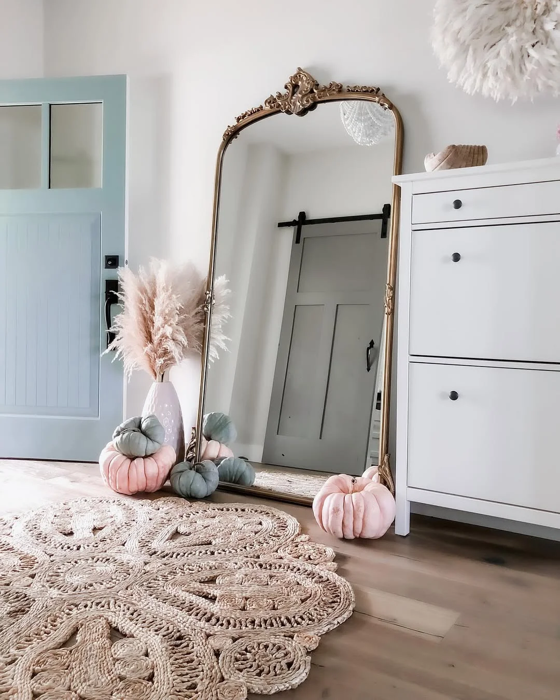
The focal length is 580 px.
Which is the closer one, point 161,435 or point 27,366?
point 161,435

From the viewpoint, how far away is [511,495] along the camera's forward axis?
5.24 ft

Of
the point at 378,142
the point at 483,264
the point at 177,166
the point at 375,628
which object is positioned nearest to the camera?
the point at 375,628

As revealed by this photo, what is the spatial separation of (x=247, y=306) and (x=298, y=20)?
3.96 ft

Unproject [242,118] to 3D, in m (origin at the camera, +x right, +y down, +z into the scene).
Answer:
(-0.16, -0.99, 2.50)

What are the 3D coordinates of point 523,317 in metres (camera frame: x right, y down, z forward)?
(0.66, -0.09, 1.58)

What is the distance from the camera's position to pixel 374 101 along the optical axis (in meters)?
2.17

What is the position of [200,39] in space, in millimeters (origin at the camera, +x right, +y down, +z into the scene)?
(-369, -1441, 2701)

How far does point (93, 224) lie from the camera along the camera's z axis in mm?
2807

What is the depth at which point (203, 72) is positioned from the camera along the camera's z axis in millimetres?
2691

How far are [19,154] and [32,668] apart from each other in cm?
258

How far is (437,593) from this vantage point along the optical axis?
140 cm

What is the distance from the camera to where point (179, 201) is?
9.08 feet

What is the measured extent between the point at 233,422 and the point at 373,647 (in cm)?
134

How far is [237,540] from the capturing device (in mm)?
1690

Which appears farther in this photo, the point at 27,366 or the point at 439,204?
the point at 27,366

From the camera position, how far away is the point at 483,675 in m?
1.05

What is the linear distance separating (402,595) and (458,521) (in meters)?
0.70

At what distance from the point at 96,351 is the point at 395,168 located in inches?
64.7

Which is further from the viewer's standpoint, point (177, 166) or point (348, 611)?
point (177, 166)

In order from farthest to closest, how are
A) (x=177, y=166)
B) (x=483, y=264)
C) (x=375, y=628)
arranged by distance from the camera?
(x=177, y=166) > (x=483, y=264) > (x=375, y=628)

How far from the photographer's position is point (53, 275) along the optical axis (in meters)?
2.84

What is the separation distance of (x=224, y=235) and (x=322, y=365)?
79 cm
